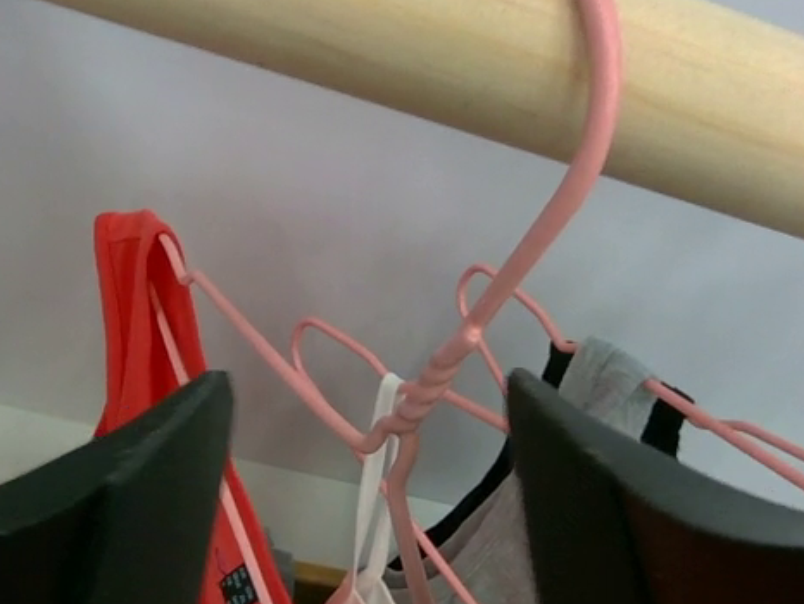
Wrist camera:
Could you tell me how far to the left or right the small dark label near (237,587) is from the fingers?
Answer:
4.8 cm left
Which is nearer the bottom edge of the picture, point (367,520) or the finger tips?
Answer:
point (367,520)
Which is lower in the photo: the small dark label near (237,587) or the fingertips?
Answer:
the small dark label near (237,587)
